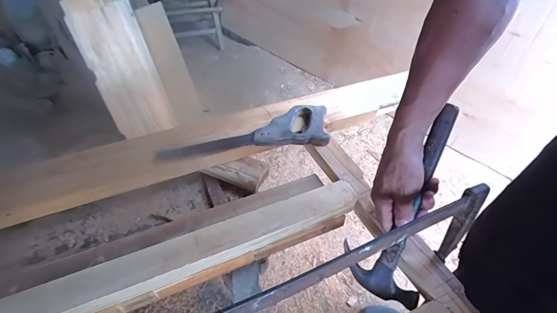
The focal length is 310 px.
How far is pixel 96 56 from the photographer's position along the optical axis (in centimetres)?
105.9

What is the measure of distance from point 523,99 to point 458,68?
103.3cm

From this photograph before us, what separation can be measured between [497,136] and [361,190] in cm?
99.7

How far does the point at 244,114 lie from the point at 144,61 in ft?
1.970

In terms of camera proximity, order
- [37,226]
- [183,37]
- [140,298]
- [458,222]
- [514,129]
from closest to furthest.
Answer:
[458,222], [140,298], [37,226], [514,129], [183,37]

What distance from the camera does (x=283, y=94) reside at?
1.715 metres

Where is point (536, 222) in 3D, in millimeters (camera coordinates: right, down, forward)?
(393, 101, 478)

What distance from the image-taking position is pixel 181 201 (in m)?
0.622

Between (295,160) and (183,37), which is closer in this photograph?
(295,160)

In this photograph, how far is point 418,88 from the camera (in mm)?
391

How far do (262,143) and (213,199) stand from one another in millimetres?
146

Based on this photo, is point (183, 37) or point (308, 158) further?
point (183, 37)

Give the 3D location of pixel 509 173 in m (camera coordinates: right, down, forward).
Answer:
(0.912, 0.065, 1.238)

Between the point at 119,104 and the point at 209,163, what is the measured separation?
0.723 metres

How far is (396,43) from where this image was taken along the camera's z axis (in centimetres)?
131.9

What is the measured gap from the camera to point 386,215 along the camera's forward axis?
43.8 cm

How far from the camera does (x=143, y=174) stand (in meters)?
0.577

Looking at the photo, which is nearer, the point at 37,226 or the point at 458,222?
the point at 458,222

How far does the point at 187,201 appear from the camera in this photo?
0.622 meters

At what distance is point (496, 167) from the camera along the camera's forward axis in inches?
49.70

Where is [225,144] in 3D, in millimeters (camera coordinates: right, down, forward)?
(-104, -25, 617)

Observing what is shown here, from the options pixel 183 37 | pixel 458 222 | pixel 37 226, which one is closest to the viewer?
pixel 458 222

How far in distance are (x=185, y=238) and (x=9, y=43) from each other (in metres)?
2.107
